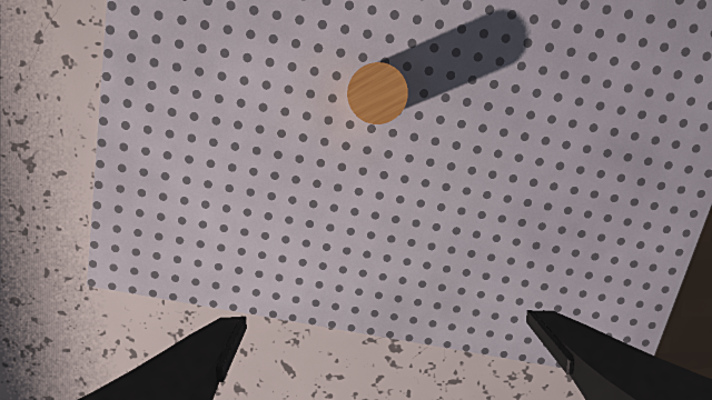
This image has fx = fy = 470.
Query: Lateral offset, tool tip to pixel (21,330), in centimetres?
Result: 20.5cm to the left
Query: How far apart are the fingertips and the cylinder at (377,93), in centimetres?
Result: 11.6cm
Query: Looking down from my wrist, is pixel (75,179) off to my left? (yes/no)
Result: Yes
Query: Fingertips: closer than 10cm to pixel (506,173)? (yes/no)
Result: No
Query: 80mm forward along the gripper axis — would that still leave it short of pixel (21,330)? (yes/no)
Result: Yes
